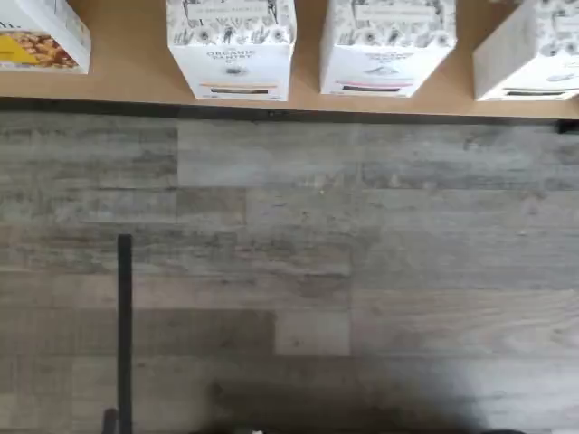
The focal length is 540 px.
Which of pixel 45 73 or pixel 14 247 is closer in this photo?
pixel 45 73

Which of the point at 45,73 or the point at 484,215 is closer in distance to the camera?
the point at 45,73

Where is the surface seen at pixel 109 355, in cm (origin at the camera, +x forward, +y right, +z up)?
(75.5, -25.8, -17.7)

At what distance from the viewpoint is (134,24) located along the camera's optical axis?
0.709 meters

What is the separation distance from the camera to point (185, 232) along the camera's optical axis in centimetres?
76.8

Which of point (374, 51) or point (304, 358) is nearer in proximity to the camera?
point (374, 51)

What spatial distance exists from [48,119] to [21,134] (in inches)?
1.67

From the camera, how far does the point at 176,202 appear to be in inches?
30.32

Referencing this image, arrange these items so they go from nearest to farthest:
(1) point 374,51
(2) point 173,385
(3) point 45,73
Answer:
(1) point 374,51
(3) point 45,73
(2) point 173,385

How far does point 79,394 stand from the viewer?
750mm

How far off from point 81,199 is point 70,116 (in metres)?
0.119

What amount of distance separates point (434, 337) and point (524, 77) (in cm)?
36.3

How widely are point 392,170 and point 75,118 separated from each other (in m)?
0.454

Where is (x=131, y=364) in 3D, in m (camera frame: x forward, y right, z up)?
(0.755, -0.228, -0.190)

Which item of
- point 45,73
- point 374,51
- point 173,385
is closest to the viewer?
point 374,51

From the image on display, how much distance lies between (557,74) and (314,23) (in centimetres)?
30.5

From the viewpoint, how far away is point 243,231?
2.530 ft

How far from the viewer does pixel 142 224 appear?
0.766m

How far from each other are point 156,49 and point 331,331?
44.4cm

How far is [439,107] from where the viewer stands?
0.720m

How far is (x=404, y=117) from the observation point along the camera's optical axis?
779mm

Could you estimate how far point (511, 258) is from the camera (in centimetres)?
78.1

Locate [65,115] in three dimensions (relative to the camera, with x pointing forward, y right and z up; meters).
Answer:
(0.772, -0.326, 0.157)
